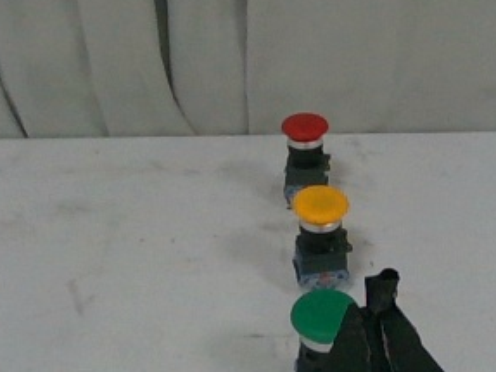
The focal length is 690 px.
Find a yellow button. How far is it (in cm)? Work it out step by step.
Position in the image: (317, 205)
Endpoints: (292, 205), (348, 205)
Span in pixels = 348 − 292 = 56 px
True span ≈ 3.7 cm
Distance from the camera = focal length × true span ÷ span in pixels = 690 × 3.7 ÷ 56 = 45.6 cm
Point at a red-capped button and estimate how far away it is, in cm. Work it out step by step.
Position in the image: (303, 127)
Endpoints: (282, 128), (327, 128)
Span in pixels = 327 − 282 = 45 px
True span ≈ 3.6 cm
Distance from the camera = focal length × true span ÷ span in pixels = 690 × 3.6 ÷ 45 = 55.2 cm
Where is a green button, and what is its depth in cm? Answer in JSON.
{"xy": [317, 314], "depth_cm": 37.1}
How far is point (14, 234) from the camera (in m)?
0.57
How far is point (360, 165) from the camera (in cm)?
63.7
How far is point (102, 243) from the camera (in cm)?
55.4
